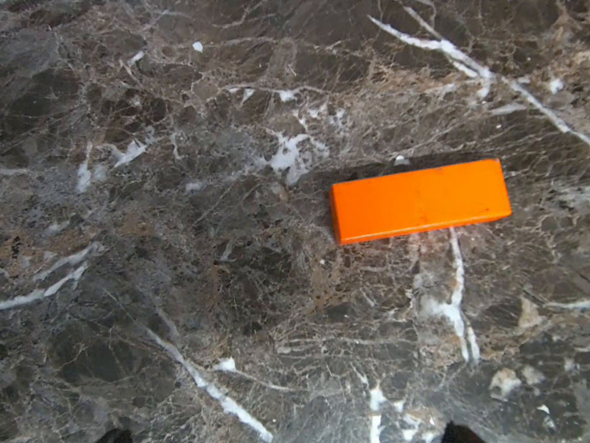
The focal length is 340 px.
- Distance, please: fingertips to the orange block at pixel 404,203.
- My estimate: 12.5 centimetres.
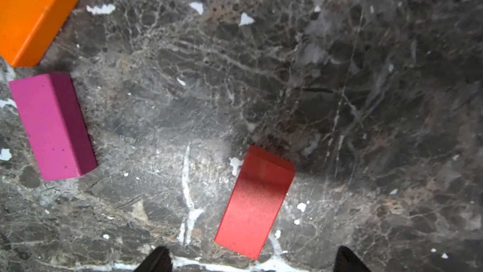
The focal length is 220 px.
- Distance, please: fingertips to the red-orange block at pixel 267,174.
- My estimate: 4.1 centimetres.
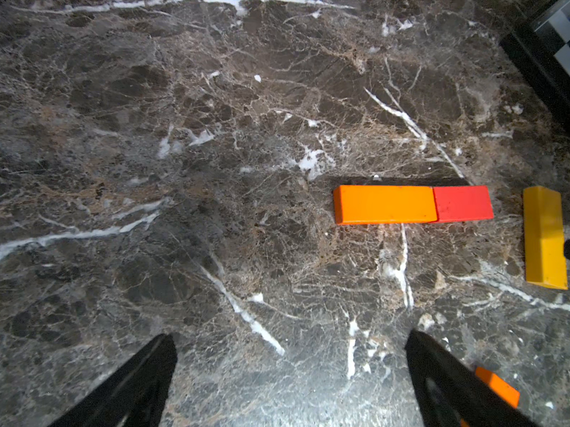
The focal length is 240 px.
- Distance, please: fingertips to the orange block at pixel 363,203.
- My estimate: 12.9 centimetres.
